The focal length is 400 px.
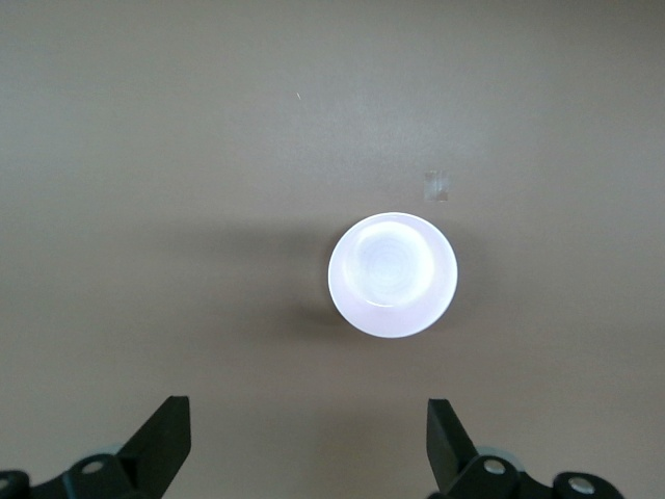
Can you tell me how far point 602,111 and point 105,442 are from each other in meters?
0.634

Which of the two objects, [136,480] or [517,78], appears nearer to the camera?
[136,480]

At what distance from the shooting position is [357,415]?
0.446 meters

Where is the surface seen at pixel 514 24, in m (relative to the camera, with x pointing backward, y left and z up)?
(-0.372, -0.167, 0.214)

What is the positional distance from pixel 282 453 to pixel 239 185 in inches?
11.91

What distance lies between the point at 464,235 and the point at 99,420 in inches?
17.84

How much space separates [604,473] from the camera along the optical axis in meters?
0.452

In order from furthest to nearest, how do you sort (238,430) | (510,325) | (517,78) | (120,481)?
1. (238,430)
2. (510,325)
3. (517,78)
4. (120,481)

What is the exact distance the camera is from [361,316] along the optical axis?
402mm

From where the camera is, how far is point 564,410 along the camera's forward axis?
0.440m

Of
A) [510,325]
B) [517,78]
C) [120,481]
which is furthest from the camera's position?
[510,325]

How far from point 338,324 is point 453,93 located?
25.8 centimetres

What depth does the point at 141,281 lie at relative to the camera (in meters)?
0.423

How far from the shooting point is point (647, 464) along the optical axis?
1.471ft

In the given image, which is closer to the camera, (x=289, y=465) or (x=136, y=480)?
(x=136, y=480)

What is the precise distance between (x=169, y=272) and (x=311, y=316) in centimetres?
15.5

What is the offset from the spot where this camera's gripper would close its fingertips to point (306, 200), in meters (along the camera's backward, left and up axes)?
(-0.241, 0.020, 0.116)

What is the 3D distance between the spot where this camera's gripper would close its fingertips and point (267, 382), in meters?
0.295

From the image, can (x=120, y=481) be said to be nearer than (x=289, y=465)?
Yes

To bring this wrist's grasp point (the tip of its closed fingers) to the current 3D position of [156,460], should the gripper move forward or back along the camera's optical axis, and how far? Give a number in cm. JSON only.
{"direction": "back", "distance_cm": 4.2}

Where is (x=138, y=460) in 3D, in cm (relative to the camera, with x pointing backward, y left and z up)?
(-11.3, 5.6, -5.9)

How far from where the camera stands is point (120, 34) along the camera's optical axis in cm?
38.0

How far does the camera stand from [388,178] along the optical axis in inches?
15.76

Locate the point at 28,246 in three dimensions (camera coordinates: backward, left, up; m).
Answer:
(-0.419, 0.323, 0.007)

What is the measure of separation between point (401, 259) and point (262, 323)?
0.531 ft

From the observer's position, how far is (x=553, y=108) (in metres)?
0.384

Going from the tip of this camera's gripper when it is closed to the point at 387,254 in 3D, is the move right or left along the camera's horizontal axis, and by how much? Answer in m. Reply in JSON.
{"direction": "right", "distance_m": 0.063}
